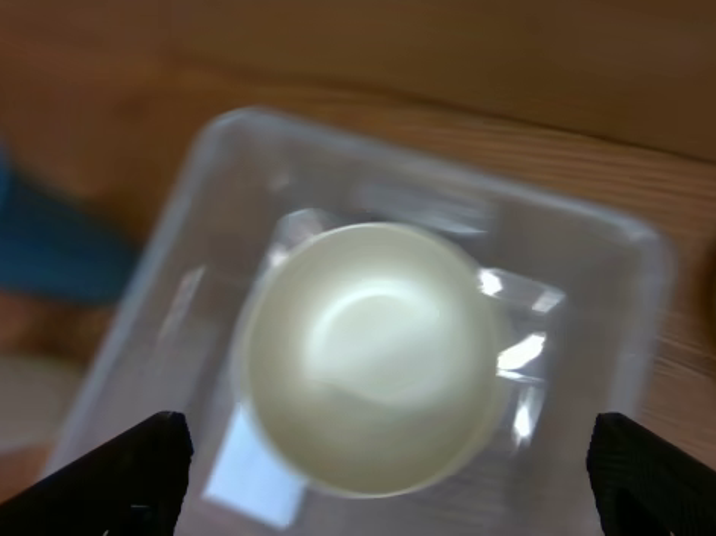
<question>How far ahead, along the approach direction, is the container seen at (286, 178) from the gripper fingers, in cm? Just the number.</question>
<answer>27.1</answer>
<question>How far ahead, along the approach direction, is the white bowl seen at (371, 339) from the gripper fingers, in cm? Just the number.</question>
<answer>22.3</answer>
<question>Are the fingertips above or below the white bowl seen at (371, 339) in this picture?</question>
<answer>below</answer>
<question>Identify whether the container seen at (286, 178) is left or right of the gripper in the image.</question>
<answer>left</answer>
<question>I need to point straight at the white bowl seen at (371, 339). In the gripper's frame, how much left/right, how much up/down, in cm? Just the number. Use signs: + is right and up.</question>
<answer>-0.9, -12.4</answer>
